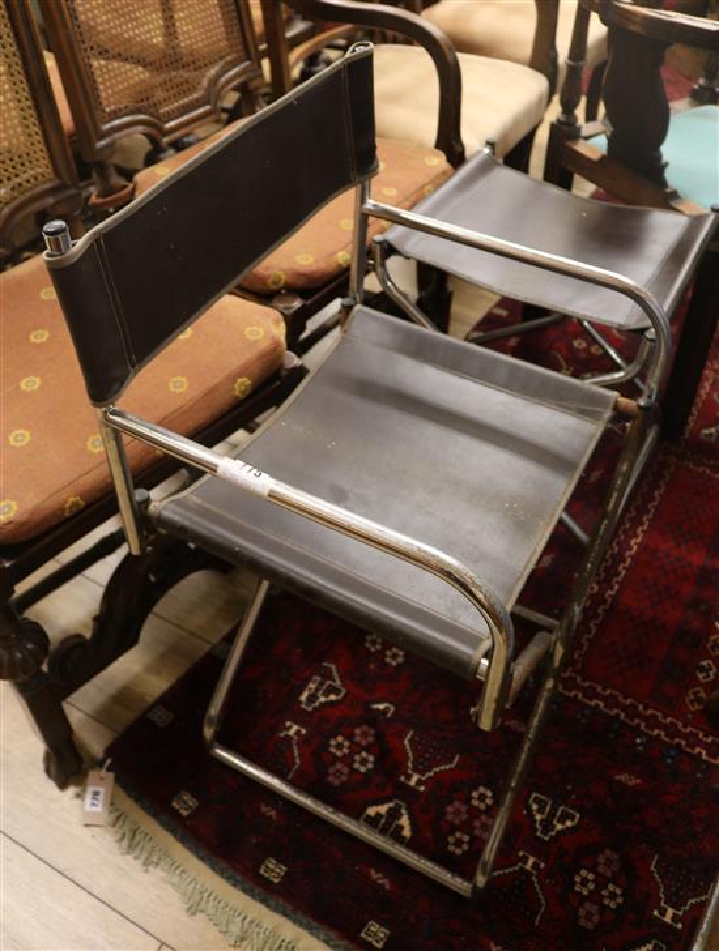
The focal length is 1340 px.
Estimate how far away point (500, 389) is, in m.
1.539
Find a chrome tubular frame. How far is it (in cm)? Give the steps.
Pixel: (418, 558)
Endpoints: (371, 840), (460, 229)
Apparent span = √((460 - 371)² + (840 - 229)²) = 617 px
Actual span ≈ 58.0 cm
Depth = focal length · actual span / apparent span = 1340 · 58.0 / 617 = 126.0 cm
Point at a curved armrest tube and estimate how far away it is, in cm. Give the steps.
Pixel: (354, 532)
Endpoints: (111, 406), (511, 645)
Apparent span = √((511 - 111)² + (645 - 406)²) = 466 px
Actual span ≈ 41.2 cm
Depth = focal length · actual span / apparent span = 1340 · 41.2 / 466 = 118.5 cm
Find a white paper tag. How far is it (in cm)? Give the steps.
Pixel: (97, 797)
Endpoints: (93, 824), (102, 770)
Apparent span = √((102 - 93)² + (824 - 770)²) = 55 px
Actual span ≈ 6.5 cm
Depth = focal length · actual span / apparent span = 1340 · 6.5 / 55 = 158.4 cm
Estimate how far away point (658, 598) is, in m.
1.770
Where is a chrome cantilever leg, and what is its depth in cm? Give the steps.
Pixel: (566, 640)
Endpoints: (472, 895), (645, 409)
Apparent span = √((645 - 472)² + (895 - 409)²) = 516 px
Actual span ≈ 55.8 cm
Depth = focal length · actual span / apparent span = 1340 · 55.8 / 516 = 144.9 cm
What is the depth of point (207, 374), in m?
1.522
